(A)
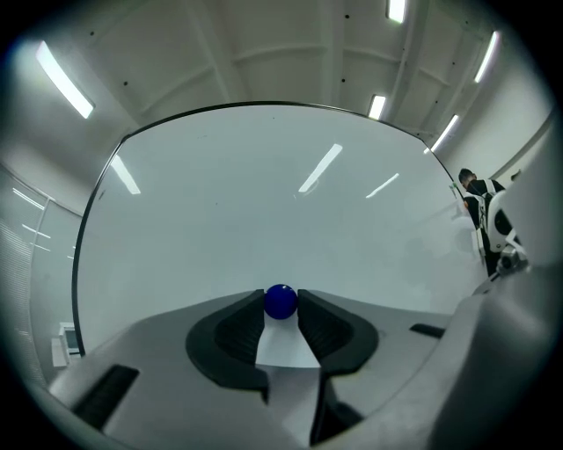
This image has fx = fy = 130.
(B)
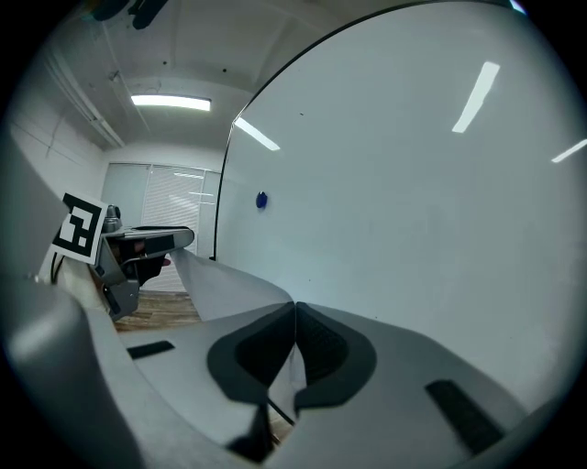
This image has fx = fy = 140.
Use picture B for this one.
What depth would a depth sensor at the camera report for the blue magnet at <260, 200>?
23.5 centimeters
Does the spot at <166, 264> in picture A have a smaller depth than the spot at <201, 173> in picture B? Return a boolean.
True
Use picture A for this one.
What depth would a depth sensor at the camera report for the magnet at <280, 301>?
9.6 centimeters
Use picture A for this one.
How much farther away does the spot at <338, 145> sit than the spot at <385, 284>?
9.2 centimeters
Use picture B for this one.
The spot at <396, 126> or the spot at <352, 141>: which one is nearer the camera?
The spot at <396, 126>
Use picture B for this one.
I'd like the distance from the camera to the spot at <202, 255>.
254.9 centimeters
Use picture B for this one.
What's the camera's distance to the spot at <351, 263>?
12.5 centimeters
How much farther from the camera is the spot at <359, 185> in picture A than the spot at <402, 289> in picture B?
9.0 centimeters
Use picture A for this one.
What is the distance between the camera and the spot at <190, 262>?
11.4 centimeters
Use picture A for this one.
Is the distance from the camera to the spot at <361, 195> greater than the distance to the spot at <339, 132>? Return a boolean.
False
